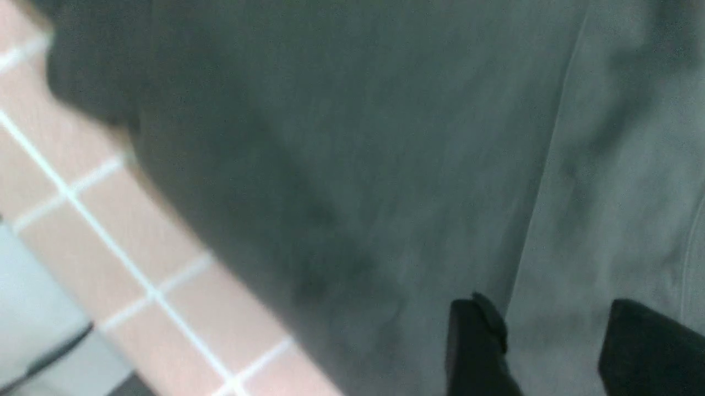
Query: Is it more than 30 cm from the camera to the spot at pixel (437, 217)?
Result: nope
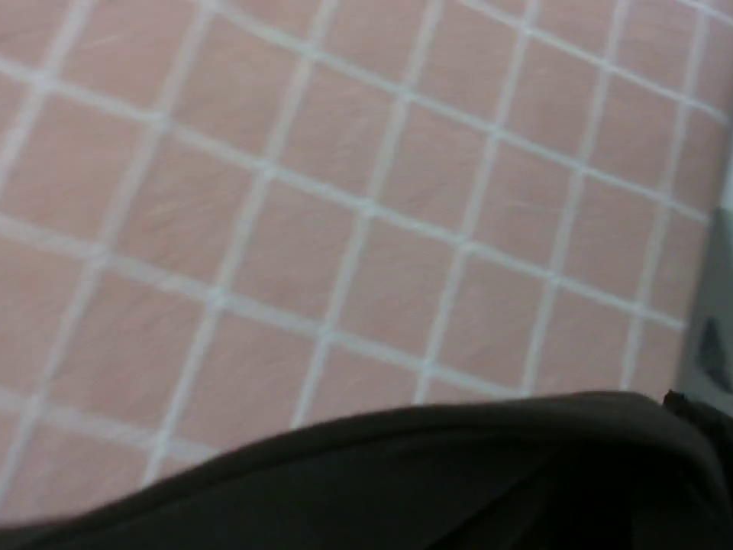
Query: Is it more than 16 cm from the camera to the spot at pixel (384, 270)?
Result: yep
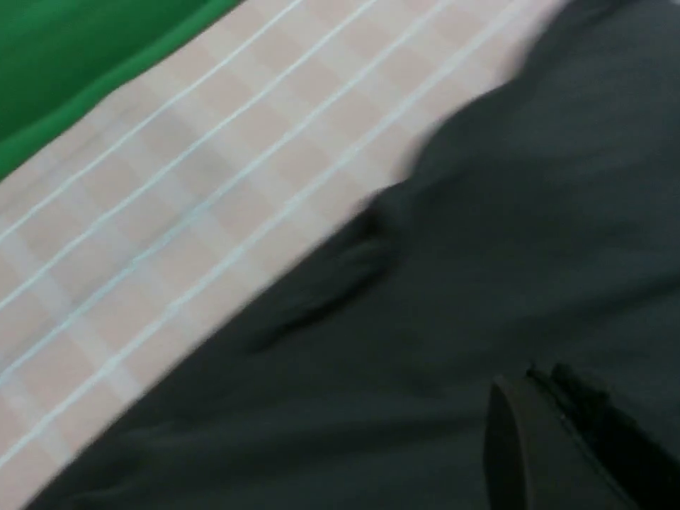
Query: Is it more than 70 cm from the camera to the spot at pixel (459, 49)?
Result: nope
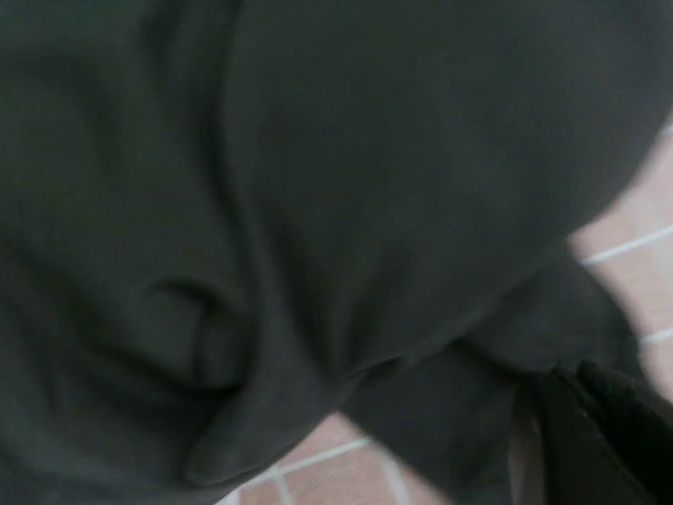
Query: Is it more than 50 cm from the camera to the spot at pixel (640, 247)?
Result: nope
